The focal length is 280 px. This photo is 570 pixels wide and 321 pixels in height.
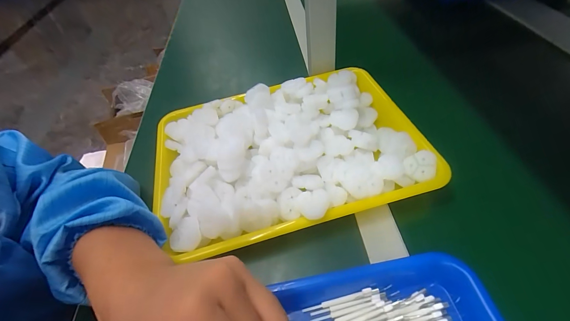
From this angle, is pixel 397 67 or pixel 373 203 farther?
pixel 397 67

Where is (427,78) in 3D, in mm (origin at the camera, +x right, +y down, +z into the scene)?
(465, -267, 904)

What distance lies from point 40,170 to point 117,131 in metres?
0.63

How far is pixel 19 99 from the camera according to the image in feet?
4.96

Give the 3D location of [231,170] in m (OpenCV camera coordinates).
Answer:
(-0.064, 0.011, 0.326)

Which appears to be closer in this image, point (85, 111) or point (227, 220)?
point (227, 220)

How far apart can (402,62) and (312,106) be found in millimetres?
776

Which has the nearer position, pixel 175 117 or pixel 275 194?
pixel 275 194

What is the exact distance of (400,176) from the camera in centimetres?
30.3

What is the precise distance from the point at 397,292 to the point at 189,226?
0.698 feet

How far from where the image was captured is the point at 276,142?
1.100 feet

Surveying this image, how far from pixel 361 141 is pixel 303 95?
0.11 m

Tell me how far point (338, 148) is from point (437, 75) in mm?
676

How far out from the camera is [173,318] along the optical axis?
147mm

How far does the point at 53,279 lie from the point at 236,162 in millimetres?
191

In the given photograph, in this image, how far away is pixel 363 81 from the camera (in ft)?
1.42

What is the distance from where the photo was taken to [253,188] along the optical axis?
31.6cm

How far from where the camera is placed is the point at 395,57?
3.261ft

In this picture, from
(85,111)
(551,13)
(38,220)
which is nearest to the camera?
(38,220)

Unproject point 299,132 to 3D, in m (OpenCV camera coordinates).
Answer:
(0.019, -0.034, 0.342)

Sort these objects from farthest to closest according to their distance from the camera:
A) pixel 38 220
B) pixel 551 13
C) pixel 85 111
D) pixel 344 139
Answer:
pixel 85 111 → pixel 551 13 → pixel 344 139 → pixel 38 220

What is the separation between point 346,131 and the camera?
0.35m

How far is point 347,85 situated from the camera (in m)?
0.37
